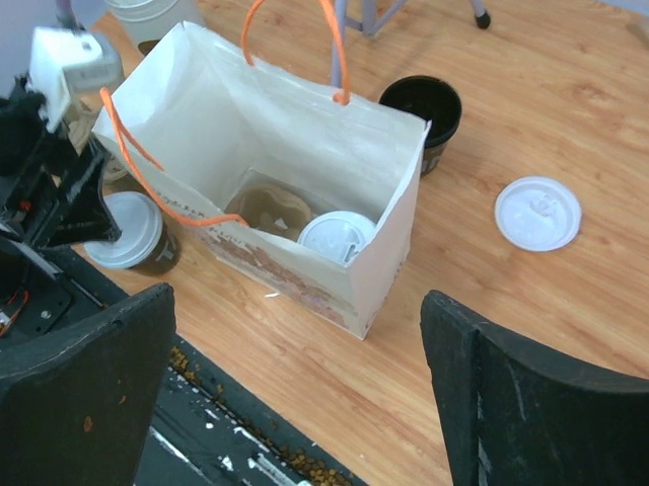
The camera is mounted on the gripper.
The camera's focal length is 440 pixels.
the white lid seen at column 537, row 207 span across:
4 inches
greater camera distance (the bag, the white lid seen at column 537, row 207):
the white lid
